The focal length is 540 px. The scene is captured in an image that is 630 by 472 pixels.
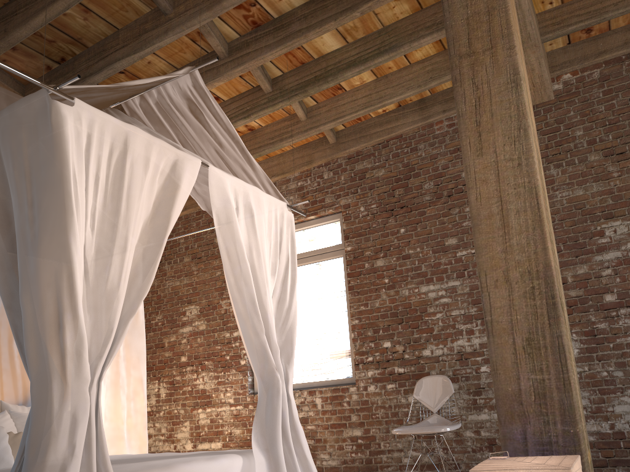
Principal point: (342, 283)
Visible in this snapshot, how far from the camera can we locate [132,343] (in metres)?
4.35

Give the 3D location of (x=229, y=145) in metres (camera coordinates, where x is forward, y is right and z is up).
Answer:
(3.46, -0.72, 0.88)

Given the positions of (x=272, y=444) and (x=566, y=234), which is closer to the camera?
(x=272, y=444)

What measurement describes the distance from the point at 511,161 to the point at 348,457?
12.2ft

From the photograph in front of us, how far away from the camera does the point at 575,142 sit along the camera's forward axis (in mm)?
4645

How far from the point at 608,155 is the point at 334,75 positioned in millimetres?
2358

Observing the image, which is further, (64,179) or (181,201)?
(181,201)

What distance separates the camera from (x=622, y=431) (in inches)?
164

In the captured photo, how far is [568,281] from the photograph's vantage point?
177 inches

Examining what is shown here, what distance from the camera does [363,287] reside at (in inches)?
212

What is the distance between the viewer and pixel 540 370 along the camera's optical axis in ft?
6.67

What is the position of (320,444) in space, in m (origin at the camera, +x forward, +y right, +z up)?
(5.35, -0.21, -1.60)

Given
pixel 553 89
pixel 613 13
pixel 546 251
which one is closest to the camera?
pixel 546 251

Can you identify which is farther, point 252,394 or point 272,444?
point 252,394

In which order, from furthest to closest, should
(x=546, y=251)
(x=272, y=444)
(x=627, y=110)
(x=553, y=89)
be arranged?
(x=553, y=89) → (x=627, y=110) → (x=272, y=444) → (x=546, y=251)

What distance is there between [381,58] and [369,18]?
0.98 feet

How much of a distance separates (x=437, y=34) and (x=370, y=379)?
3040 mm

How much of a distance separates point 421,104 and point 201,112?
2.67 m

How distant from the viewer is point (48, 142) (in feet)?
7.23

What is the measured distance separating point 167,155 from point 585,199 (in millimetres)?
3421

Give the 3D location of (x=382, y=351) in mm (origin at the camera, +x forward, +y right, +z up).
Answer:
(5182, 388, -659)

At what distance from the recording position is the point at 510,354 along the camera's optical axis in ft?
6.87

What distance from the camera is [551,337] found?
2.03 m
